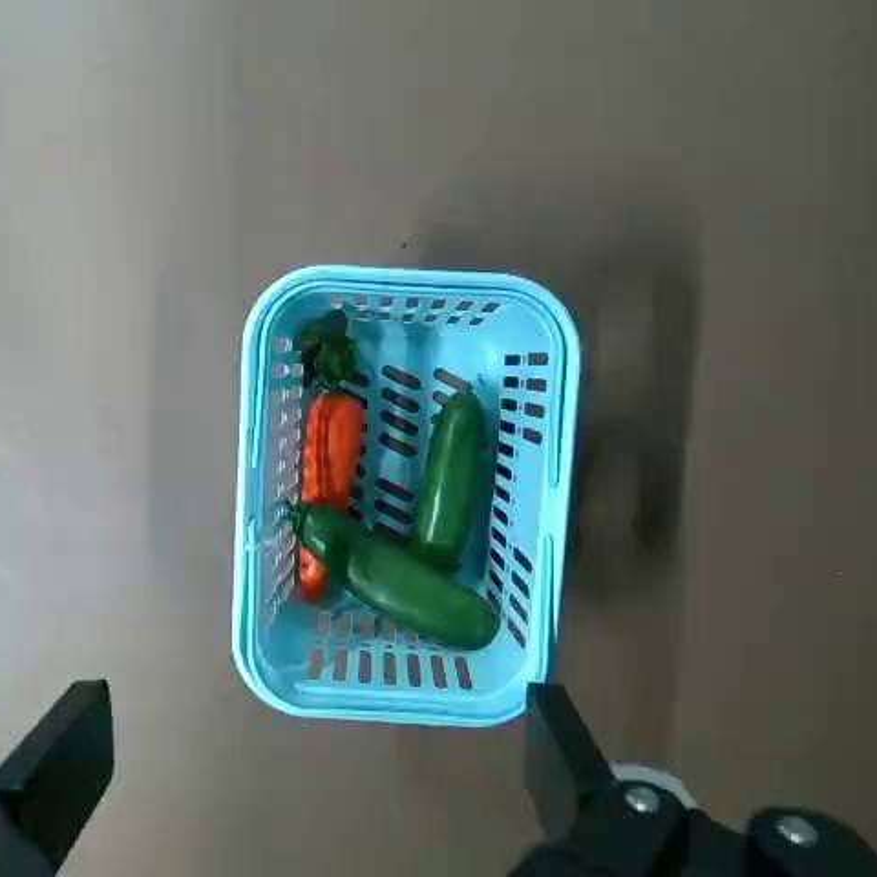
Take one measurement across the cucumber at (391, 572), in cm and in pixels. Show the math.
Real span ≈ 4.9 cm
Edges: (370, 608), (405, 550)
Span in the image = √((405 − 370)² + (608 − 550)²) = 68 px
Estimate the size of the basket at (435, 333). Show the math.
Real span ≈ 26.9 cm
Edges: (391, 720), (415, 271)
Span in the image = √((415 − 391)² + (720 − 271)²) = 450 px
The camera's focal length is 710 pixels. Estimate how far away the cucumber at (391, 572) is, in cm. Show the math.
Distance from the camera = focal length × real span ÷ span in the image = 710 × 4.9 ÷ 68 = 51.2 cm
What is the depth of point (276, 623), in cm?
49.9
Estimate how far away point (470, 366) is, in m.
0.565
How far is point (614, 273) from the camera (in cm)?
55.6
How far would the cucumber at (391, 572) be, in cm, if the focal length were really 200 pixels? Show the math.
Distance from the camera = focal length × real span ÷ span in the image = 200 × 4.9 ÷ 68 = 14.4 cm
